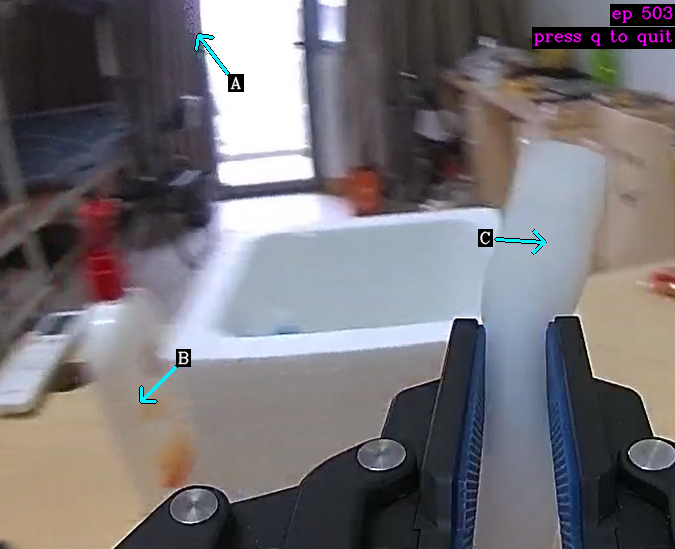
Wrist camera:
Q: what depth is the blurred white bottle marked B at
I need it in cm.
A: Around 37.4 centimetres.
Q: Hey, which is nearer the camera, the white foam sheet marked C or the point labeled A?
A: The white foam sheet marked C.
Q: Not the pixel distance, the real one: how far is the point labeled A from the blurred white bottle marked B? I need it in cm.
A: Around 357.0 centimetres.
